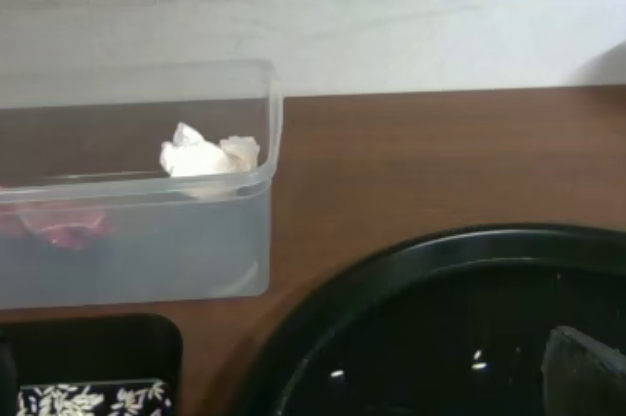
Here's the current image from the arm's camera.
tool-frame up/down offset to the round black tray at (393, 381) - down 15 centimetres
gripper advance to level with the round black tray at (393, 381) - 14 centimetres
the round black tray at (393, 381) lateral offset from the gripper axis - right 6 centimetres
